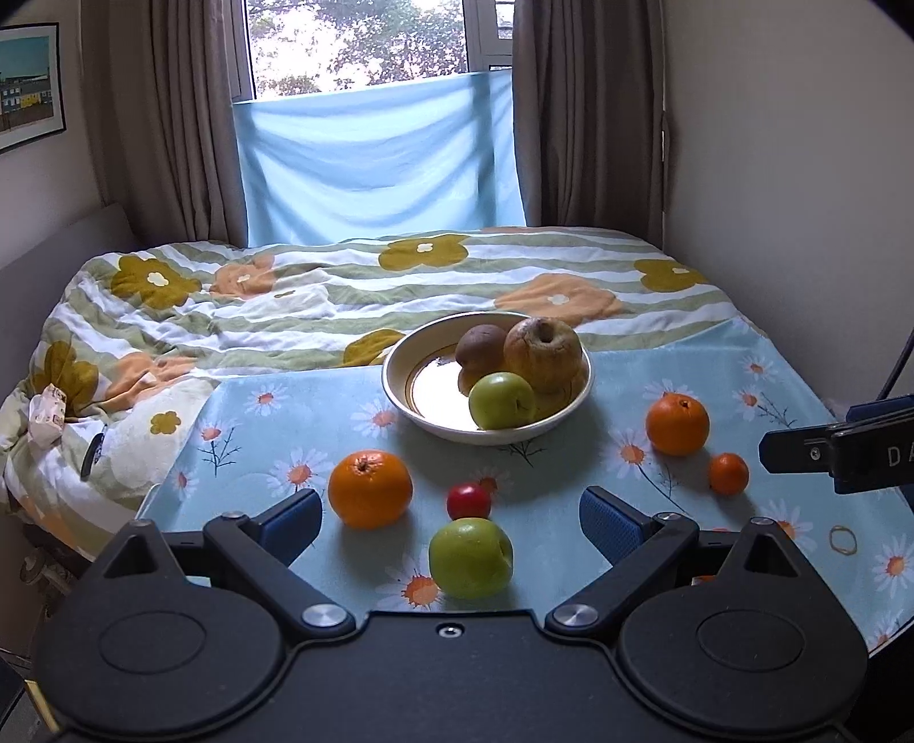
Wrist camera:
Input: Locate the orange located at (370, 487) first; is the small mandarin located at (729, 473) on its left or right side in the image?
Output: right
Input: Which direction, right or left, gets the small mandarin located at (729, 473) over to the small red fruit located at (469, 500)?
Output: left
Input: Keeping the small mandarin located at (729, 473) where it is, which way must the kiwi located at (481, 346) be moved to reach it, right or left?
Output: right
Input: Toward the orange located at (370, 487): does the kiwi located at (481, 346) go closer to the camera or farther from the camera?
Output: closer
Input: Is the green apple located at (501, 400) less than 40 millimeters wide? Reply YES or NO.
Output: NO
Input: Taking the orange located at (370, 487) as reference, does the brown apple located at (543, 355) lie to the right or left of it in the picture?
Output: right
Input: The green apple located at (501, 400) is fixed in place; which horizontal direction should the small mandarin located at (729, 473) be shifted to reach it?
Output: left
